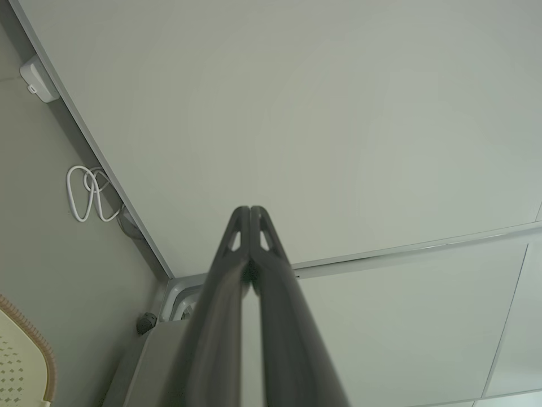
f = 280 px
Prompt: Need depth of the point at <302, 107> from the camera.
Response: 646 millimetres

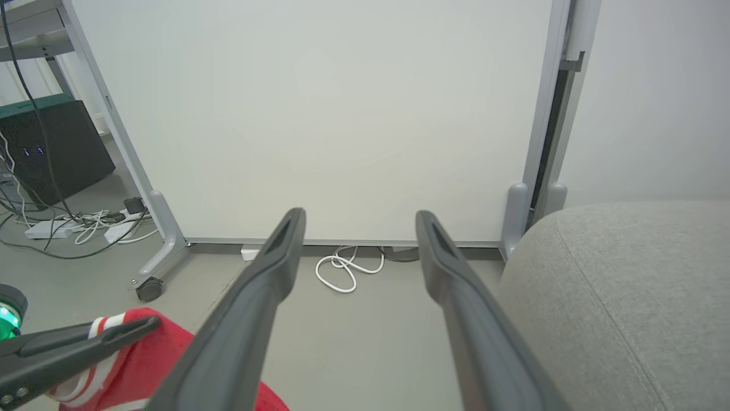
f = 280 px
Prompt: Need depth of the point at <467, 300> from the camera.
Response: 67 millimetres

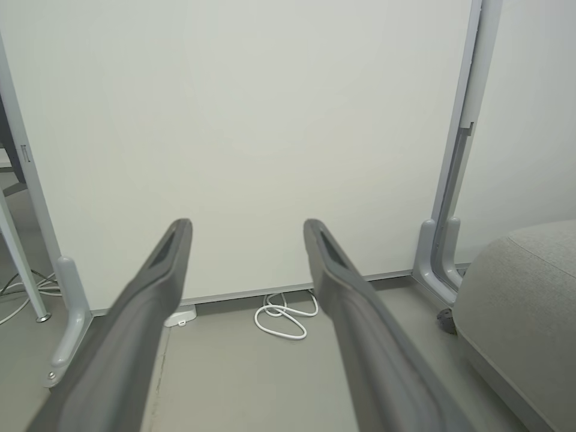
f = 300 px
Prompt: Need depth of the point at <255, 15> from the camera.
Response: 544 millimetres

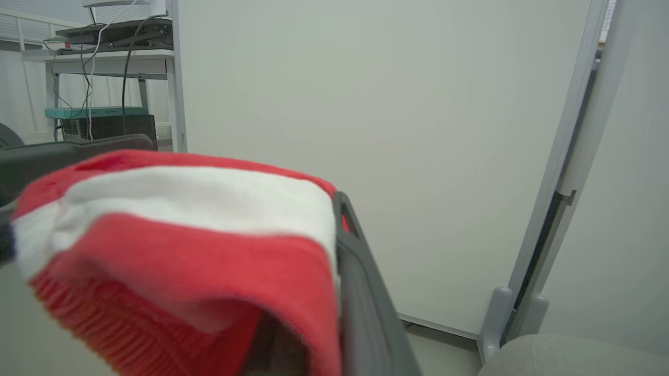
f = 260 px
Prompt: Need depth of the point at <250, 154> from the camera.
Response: 734 millimetres

